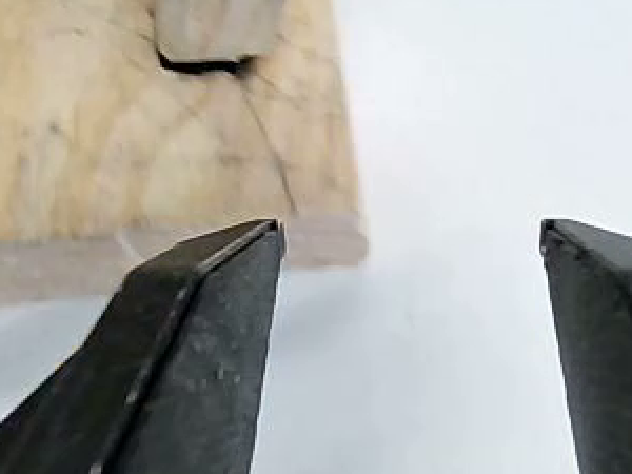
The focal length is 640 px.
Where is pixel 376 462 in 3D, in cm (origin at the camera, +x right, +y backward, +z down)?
(1.0, -11.1, 3.8)

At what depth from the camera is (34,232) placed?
11.4 centimetres

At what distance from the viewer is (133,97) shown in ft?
0.39

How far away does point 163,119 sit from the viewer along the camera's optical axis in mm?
117

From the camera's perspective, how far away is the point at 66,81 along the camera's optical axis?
0.12 metres

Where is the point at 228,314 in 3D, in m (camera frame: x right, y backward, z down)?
(-0.010, -0.081, 0.009)

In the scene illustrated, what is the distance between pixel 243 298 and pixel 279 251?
0.01m

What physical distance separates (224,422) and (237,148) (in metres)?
0.05

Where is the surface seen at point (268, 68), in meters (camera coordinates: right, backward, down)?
(-0.009, -0.122, -0.032)

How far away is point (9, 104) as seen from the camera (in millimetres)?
119

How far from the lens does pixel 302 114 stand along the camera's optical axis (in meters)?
0.12

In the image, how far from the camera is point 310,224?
0.375 ft

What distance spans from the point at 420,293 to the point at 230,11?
0.06 metres

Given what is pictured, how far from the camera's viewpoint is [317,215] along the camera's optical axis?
11.3 cm

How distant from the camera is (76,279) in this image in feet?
0.39

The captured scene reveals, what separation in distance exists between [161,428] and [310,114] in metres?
0.07
